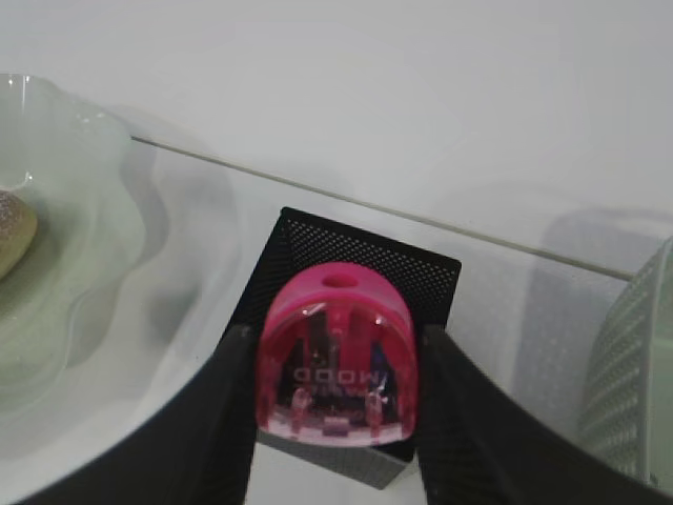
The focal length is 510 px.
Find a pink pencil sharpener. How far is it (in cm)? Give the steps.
Pixel: (338, 372)
Edge pixels: (337, 263), (337, 445)
Apparent size = 445 - 263 = 182 px
Real size ≈ 4.0 cm
Depth = focal length · real size / apparent size = 510 · 4.0 / 182 = 11.2 cm
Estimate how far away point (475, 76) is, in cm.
38.7
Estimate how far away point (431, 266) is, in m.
0.194
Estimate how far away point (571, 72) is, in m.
0.388
